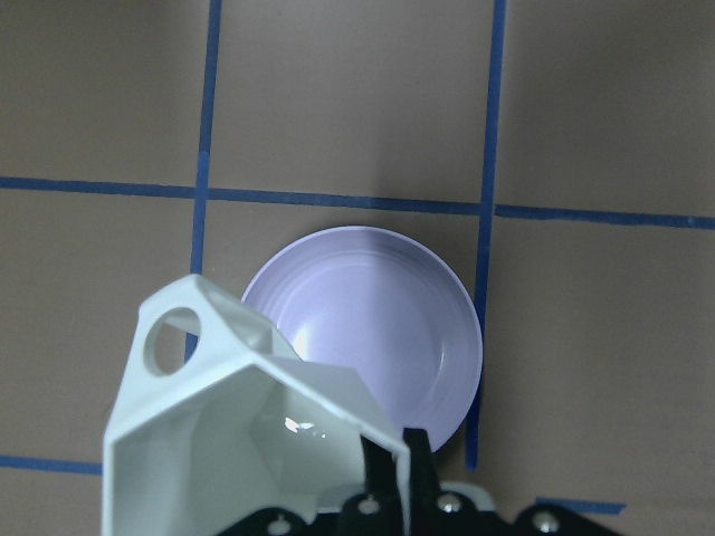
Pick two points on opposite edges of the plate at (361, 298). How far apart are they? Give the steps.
Actual size ≈ 18.4 cm
Edges: (287, 246), (476, 385)
Size in the image = √((476 − 287)² + (385 − 246)²) = 235 px
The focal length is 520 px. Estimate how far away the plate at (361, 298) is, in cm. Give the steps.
Depth = focal length × actual size ÷ size in the image = 520 × 18.4 ÷ 235 = 40.7 cm
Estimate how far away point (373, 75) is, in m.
0.43
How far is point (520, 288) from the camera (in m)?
0.43
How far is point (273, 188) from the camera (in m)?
0.43
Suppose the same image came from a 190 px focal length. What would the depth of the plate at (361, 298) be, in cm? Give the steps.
Depth = focal length × actual size ÷ size in the image = 190 × 18.4 ÷ 235 = 14.9 cm
